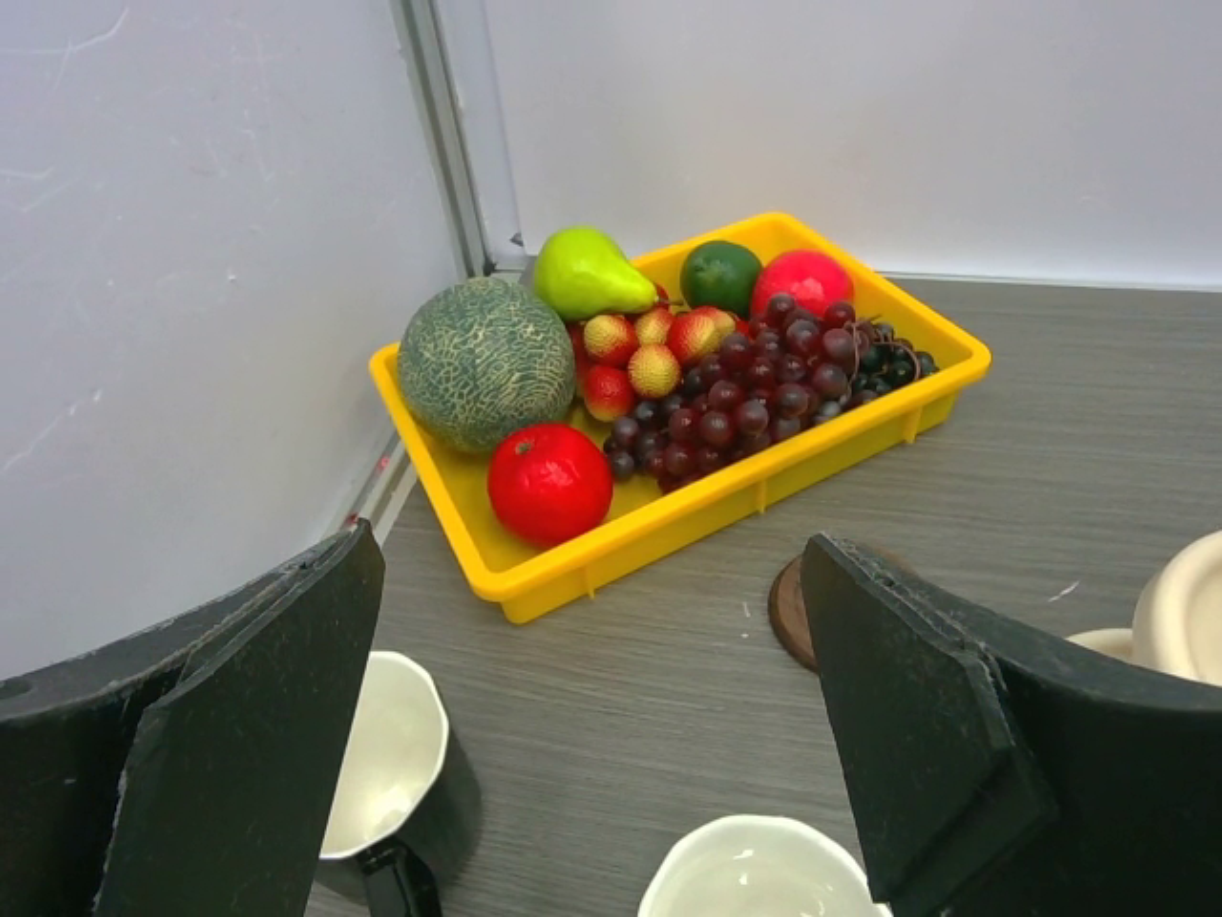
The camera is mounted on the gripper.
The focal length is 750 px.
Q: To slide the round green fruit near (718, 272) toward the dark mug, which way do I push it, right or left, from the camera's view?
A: left
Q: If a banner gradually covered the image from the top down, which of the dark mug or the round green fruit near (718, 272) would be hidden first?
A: the round green fruit
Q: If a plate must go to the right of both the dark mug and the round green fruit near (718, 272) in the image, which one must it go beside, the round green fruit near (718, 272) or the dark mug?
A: the round green fruit
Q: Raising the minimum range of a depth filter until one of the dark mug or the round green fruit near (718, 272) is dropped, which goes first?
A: the dark mug
